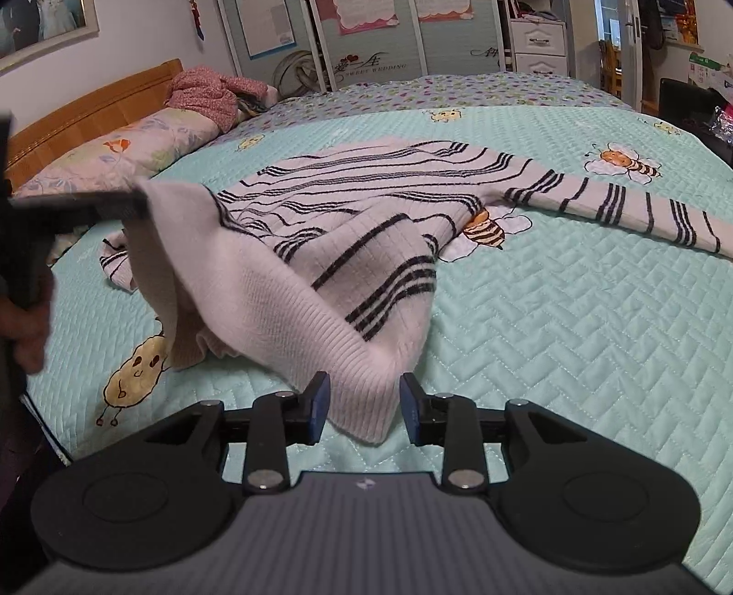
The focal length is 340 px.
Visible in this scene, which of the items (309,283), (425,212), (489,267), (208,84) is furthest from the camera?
(208,84)

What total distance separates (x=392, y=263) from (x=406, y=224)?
28 millimetres

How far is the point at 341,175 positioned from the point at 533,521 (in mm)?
483

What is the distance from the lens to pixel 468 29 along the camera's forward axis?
64.55 inches

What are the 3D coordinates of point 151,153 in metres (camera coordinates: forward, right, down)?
(0.905, -0.735, -0.492)

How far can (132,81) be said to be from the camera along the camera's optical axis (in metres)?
1.183

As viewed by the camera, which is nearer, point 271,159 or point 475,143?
point 475,143

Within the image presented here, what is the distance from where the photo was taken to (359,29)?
1793mm

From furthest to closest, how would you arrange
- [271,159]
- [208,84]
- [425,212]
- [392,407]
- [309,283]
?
[208,84]
[271,159]
[425,212]
[309,283]
[392,407]

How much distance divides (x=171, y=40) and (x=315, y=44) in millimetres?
1029

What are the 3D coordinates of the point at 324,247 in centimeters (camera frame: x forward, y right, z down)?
(22.2, -3.0, -3.4)

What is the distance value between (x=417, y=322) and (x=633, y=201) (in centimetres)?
30.7

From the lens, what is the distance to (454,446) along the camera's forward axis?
0.068 metres

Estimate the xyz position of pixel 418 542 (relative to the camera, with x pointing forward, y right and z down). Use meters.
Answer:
(0.043, 0.008, 0.038)

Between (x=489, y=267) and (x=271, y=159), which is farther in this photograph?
(x=271, y=159)

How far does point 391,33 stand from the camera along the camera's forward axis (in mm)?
1771

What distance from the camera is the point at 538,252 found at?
0.271 metres

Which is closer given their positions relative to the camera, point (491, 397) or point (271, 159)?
point (491, 397)

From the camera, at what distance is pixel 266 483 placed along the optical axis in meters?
0.055

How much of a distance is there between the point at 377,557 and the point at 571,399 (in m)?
0.173

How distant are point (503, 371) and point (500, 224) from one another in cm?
17.4

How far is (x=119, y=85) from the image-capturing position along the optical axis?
1117 mm

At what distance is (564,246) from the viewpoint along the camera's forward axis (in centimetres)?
27.0
